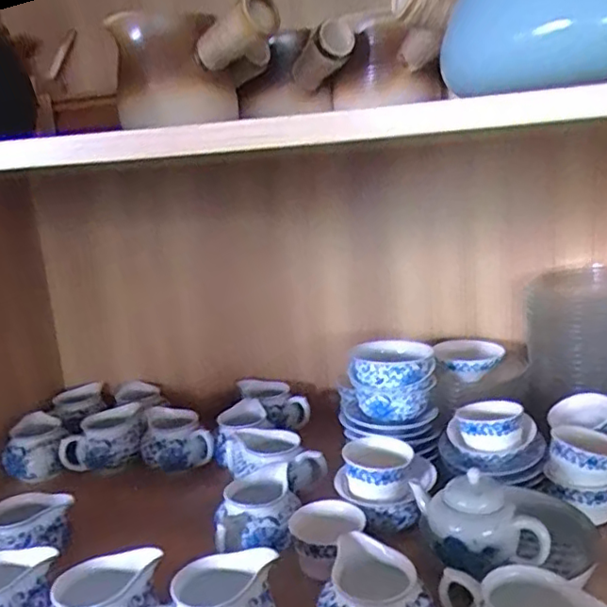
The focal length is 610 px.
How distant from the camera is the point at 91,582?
0.461 m

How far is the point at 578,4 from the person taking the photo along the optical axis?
315mm

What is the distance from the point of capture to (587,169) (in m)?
0.679

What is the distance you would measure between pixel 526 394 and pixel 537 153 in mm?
272

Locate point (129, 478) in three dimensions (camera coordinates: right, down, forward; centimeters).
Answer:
(-20.6, 20.7, 72.0)

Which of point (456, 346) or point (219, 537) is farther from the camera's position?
point (456, 346)

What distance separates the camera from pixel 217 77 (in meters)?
0.621

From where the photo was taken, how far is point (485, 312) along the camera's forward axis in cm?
81.8

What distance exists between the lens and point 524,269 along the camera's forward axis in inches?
30.44

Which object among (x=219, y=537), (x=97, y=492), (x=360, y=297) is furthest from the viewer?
(x=360, y=297)

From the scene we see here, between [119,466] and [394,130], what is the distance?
0.577 m

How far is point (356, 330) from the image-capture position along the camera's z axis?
0.937 metres

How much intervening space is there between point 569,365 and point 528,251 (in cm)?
16.0

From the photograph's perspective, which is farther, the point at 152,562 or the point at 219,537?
the point at 219,537

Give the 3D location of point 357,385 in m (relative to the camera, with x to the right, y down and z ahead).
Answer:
(0.060, 0.091, 0.669)

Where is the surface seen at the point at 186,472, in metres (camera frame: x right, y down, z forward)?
(-0.137, 0.197, 0.708)

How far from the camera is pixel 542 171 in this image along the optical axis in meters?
0.683

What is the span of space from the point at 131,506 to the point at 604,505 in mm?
496

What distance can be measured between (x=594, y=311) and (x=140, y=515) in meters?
0.554

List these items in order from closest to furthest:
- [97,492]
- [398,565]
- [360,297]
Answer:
[398,565] → [97,492] → [360,297]

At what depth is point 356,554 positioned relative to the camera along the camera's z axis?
450mm

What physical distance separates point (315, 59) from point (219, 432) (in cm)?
42.2

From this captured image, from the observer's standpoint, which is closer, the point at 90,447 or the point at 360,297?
the point at 90,447
